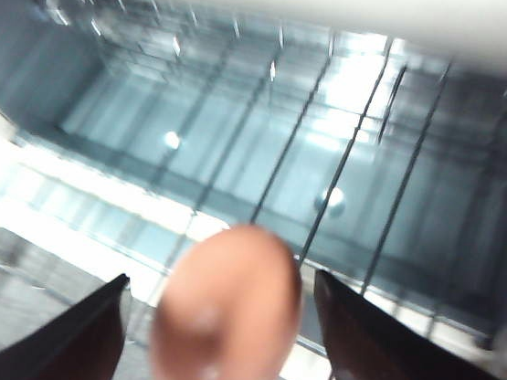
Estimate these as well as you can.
depth at the egg located at (229, 319) (inches): 4.2
